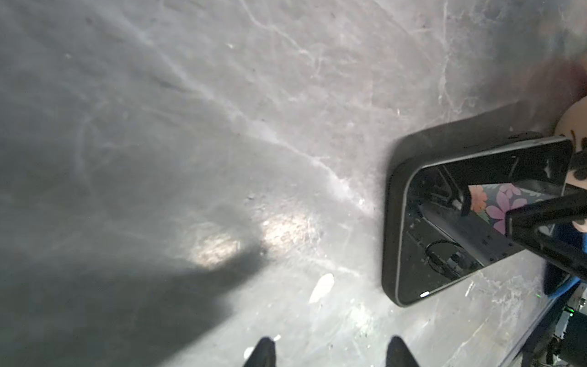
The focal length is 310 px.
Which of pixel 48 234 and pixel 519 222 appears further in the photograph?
pixel 519 222

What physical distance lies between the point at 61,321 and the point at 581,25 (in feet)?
1.271

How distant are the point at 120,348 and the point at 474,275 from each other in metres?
0.222

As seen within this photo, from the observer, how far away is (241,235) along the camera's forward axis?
0.107 m

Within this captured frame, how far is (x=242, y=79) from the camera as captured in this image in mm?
96

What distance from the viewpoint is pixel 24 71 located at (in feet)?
0.239

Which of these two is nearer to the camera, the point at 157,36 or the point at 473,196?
the point at 157,36

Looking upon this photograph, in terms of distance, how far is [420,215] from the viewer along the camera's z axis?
0.467 ft

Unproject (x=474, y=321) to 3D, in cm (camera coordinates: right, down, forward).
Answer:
(14.8, 10.6, 23.2)

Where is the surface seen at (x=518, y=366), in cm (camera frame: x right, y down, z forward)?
(25.9, 19.7, 32.1)

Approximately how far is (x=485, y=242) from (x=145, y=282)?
166 millimetres

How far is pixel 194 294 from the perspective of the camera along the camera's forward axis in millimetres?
103

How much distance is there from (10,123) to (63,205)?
1.9 centimetres

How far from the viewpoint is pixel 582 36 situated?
0.246 metres

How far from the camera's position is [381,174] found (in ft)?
0.452

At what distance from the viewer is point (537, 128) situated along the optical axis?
0.748 ft

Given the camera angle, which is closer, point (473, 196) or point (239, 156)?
point (239, 156)

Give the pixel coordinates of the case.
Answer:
(391, 235)
